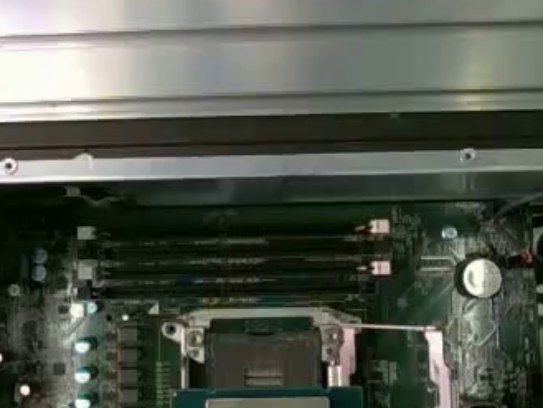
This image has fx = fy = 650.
- Please verify whether the lens is less than 30in from the ribbed table at (32, 35). Return a boolean.
- true
- Is the separation between point (481, 261) and the camera under 9in? Return a boolean.
- false
- How far is point (380, 331) away from point (91, 40)? A rough figure will do.
- about 9in
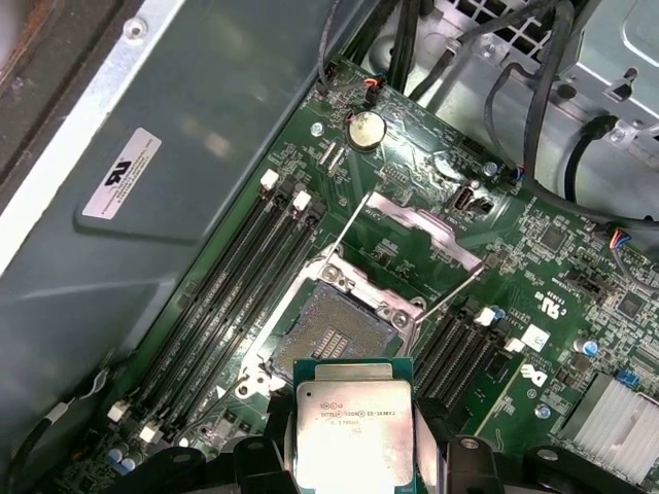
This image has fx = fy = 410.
- Please verify whether the lens is less than 14in from the cpu cover at (412, 218). Return a boolean.
- true
- Is the separation between point (113, 201) and the camera under 2in? Return a boolean.
- false
- How far is point (619, 437) away from the cpu cover at (412, 218)? A rough figure will do.
- about 6in
